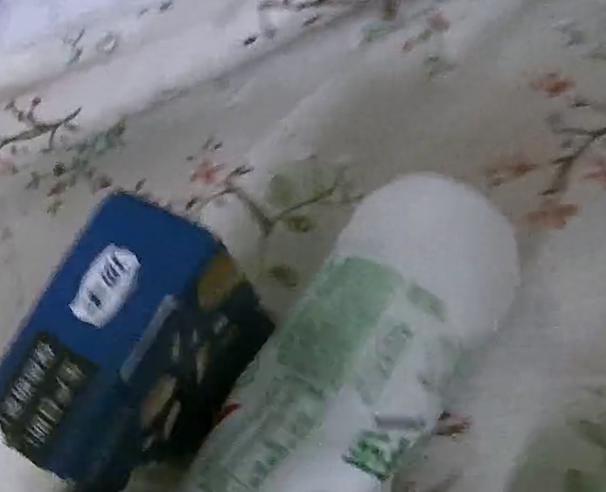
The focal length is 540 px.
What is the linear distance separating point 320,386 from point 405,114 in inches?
3.13

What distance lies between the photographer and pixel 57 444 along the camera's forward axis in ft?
0.244

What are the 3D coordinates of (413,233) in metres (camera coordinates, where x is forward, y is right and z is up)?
(0.104, 0.020, 0.002)

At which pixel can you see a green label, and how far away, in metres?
[345, 415], 0.093 metres

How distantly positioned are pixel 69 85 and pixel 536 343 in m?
0.149

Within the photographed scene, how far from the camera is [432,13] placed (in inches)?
5.64

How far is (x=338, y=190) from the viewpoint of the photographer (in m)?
0.146

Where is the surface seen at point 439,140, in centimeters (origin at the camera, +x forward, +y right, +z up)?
(14.1, 3.3, 2.7)

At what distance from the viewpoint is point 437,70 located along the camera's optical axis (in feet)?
0.476

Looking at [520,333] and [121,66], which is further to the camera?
[121,66]

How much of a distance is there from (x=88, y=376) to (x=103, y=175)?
0.383ft

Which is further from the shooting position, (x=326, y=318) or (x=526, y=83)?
(x=526, y=83)

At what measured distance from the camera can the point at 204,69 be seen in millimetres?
150

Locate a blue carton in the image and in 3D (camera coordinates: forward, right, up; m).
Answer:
[101,380], at (0.079, -0.029, -0.018)

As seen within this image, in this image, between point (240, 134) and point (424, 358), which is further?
point (240, 134)

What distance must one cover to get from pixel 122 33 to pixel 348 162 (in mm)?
77

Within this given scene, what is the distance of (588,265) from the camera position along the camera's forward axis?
0.395ft

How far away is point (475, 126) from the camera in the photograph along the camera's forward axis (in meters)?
0.140

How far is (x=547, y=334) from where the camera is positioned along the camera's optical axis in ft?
0.381
